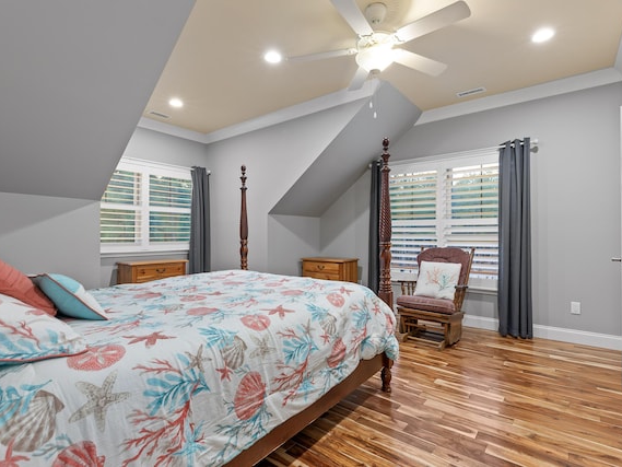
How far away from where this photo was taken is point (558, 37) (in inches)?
107

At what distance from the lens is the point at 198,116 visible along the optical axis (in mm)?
4467

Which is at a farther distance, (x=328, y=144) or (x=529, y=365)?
(x=328, y=144)

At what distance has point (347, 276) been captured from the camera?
4706 mm

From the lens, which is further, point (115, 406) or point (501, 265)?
point (501, 265)

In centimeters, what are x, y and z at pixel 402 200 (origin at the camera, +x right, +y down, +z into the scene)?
(123, -44, 465)

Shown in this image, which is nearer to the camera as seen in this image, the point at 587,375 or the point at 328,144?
the point at 587,375

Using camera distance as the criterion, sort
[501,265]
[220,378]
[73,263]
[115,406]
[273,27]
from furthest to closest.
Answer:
[501,265]
[73,263]
[273,27]
[220,378]
[115,406]

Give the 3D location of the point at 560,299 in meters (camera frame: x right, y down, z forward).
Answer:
(2.56, 0.67, 3.56)

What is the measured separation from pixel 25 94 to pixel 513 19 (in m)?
3.24

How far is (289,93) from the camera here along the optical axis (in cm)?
379

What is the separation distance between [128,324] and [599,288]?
4.05 metres

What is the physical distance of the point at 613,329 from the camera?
3293mm

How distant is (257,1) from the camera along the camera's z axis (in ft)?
7.51

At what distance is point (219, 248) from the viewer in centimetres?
529

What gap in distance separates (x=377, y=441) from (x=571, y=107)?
3.67m

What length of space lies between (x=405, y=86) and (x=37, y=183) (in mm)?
3468

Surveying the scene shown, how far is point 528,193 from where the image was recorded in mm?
3624

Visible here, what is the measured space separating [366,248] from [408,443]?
320 centimetres

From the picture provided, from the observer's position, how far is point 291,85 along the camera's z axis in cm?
359

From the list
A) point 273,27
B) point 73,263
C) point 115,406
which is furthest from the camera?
point 73,263

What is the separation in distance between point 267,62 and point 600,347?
163 inches

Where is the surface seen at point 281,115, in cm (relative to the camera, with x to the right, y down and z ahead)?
(-37, -148, 434)
